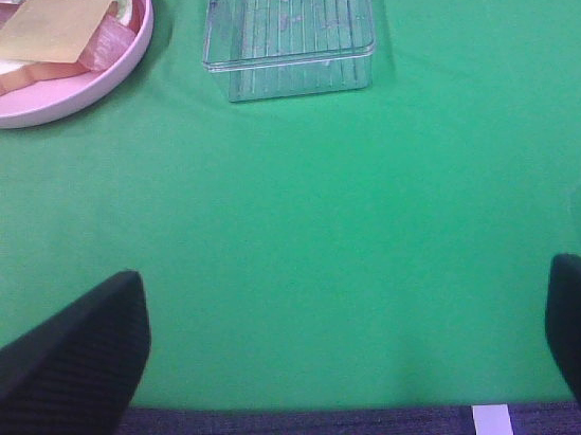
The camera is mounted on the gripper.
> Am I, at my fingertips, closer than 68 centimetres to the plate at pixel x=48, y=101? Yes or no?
Yes.
